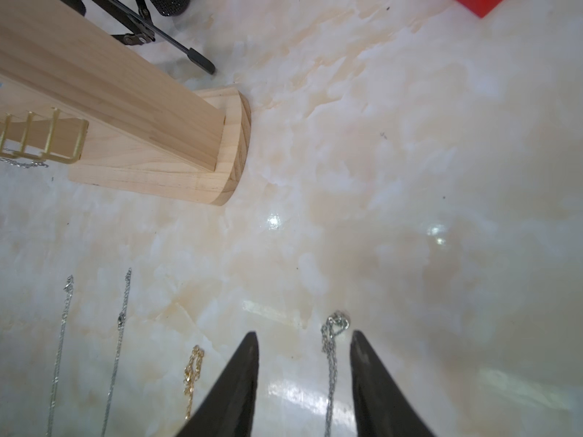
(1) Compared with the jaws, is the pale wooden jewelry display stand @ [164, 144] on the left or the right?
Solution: Left.
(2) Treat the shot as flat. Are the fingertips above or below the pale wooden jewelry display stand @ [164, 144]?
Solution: Below.
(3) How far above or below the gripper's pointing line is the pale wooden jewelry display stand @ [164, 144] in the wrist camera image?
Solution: 2 inches up.
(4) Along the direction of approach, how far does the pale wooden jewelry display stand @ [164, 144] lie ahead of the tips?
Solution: ~3 inches.
